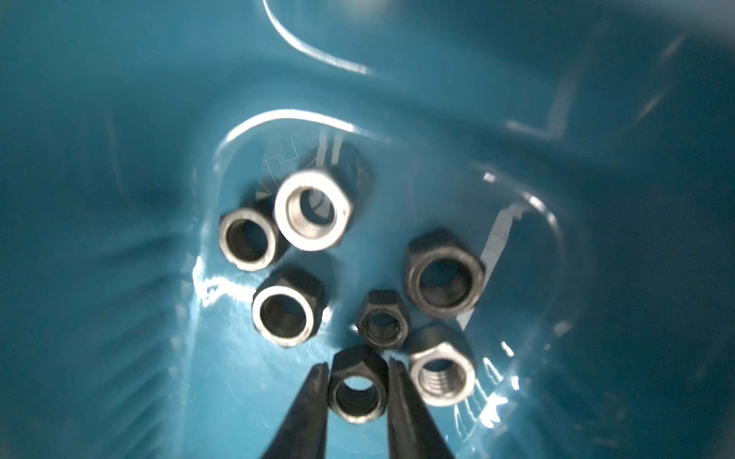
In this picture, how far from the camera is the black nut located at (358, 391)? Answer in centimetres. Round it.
Maybe 10 cm.
